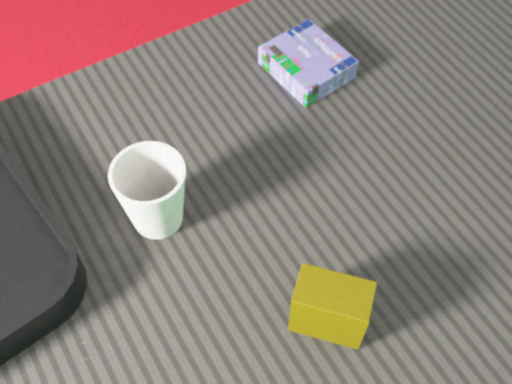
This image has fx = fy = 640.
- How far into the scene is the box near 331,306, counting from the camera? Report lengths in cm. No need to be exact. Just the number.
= 52
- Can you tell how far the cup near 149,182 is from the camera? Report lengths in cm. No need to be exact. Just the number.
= 63
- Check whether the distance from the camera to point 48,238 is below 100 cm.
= Yes
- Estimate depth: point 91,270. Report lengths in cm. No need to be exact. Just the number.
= 61
